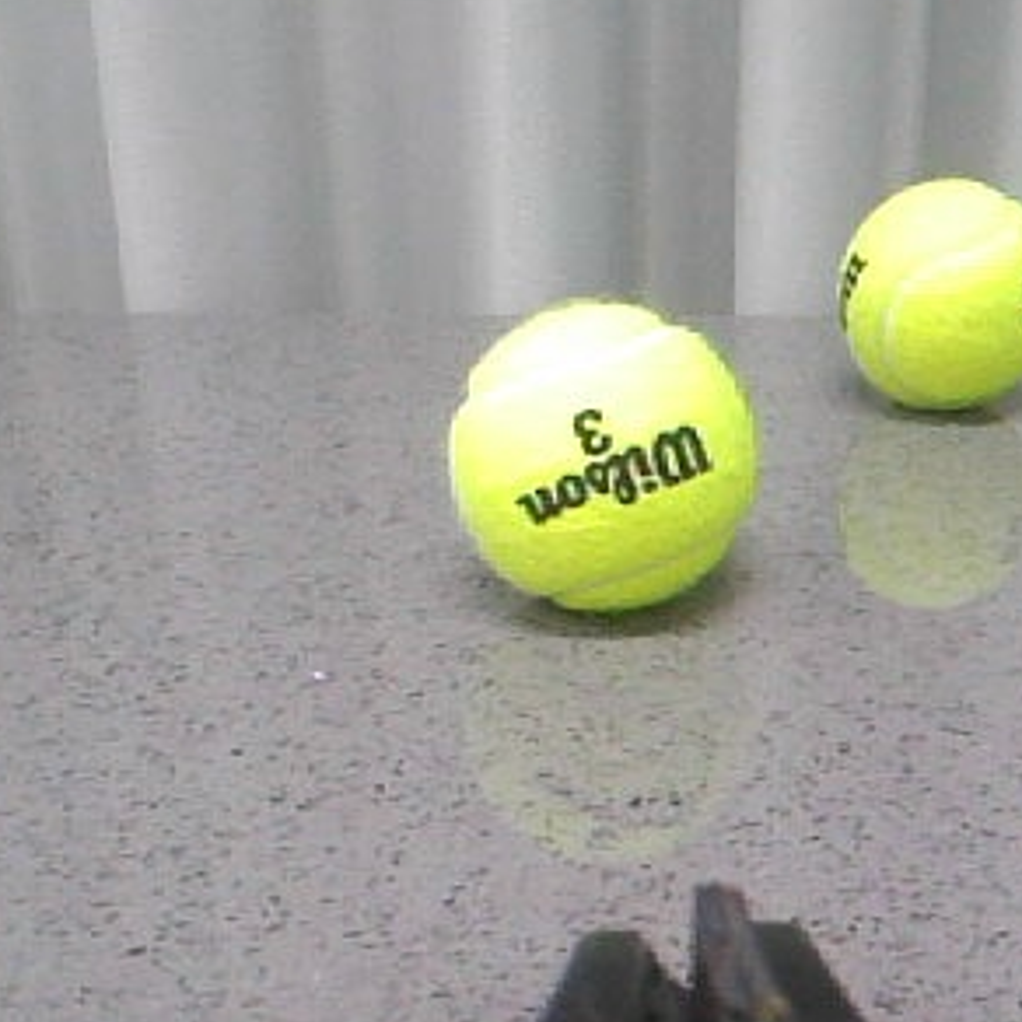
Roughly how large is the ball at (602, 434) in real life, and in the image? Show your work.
True size ~ 6.5 cm
Edge pixels: (602, 302), (602, 610)
Apparent size = 610 - 302 = 308 px
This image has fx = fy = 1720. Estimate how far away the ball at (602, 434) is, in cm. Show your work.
Depth = focal length * true size / apparent size = 1720 * 6.5 / 308 = 36.3 cm
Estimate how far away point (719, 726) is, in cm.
33.4
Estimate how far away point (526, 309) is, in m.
0.635
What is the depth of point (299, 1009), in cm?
25.2
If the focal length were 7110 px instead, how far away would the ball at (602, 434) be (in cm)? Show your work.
Depth = focal length * true size / apparent size = 7110 * 6.5 / 308 = 150.0 cm
